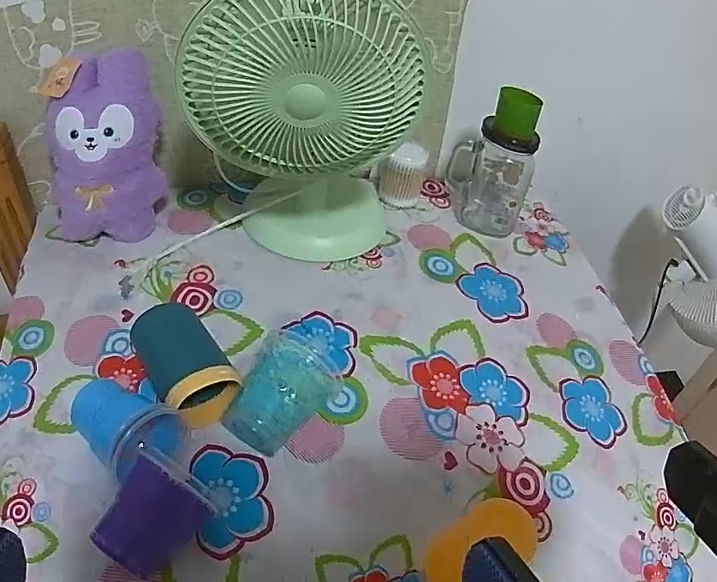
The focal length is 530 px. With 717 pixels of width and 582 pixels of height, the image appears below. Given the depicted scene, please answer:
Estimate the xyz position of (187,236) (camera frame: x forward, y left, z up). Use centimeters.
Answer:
(60.2, 19.9, 6.8)

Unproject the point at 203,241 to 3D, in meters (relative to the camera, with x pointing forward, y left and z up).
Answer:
(0.599, 0.179, 0.060)

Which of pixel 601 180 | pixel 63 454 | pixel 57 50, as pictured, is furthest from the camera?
pixel 601 180

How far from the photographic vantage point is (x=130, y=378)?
0.448 meters

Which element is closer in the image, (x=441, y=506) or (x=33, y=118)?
(x=441, y=506)

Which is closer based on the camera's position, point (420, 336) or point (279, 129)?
point (279, 129)

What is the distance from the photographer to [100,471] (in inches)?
14.85

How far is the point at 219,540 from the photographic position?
356mm

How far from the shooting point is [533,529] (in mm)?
320

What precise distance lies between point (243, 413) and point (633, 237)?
3.007 feet

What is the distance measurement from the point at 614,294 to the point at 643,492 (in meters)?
0.745

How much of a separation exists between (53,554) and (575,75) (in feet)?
2.844

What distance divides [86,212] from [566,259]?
604 millimetres

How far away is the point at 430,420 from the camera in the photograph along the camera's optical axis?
0.465 m

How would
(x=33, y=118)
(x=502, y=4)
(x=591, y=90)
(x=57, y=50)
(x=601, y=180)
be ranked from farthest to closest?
1. (x=601, y=180)
2. (x=591, y=90)
3. (x=502, y=4)
4. (x=33, y=118)
5. (x=57, y=50)

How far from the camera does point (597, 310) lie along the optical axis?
61.6cm

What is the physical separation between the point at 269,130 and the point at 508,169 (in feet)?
1.021

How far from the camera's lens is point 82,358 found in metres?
0.457

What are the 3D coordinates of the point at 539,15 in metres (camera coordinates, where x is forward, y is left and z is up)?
(0.627, -0.265, 0.380)

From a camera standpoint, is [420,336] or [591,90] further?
[591,90]

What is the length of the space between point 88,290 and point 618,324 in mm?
627

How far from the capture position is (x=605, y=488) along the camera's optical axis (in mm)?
439

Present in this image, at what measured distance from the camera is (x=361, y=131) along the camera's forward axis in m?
0.449
